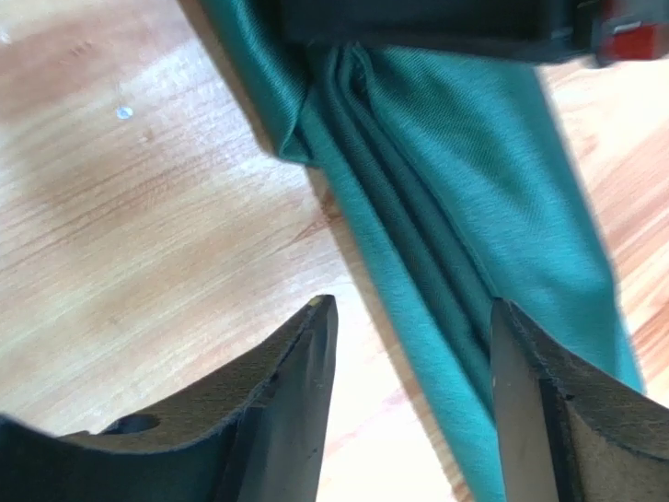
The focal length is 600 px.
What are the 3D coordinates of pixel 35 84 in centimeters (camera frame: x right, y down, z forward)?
(-6.5, -3.6, 13.9)

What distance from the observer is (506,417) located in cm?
12.1

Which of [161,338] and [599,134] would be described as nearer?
[161,338]

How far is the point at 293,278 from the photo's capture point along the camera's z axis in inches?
7.08

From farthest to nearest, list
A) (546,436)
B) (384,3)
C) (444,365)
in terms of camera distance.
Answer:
(444,365) > (384,3) > (546,436)

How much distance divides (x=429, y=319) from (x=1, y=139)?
12.8cm

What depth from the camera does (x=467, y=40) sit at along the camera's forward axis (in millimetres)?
107

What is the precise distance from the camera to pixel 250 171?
16.5 centimetres

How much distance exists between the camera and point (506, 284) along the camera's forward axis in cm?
21.0

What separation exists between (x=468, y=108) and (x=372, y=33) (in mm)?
65

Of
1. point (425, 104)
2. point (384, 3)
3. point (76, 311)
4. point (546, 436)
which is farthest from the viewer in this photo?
point (425, 104)

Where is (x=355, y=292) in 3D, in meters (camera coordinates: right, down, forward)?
(0.007, 0.013, 0.191)

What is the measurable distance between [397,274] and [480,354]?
4.9cm

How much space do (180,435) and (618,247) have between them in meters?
0.223

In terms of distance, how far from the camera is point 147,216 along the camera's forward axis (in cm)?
15.7

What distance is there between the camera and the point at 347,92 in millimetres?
168

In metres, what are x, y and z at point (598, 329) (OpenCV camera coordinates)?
(0.106, 0.032, 0.229)

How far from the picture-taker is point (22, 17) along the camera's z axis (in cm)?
13.4

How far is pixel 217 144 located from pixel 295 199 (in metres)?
0.027

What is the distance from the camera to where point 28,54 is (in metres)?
0.137

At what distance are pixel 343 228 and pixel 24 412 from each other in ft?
0.310

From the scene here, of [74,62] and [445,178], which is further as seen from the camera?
[445,178]

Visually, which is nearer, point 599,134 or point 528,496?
point 528,496
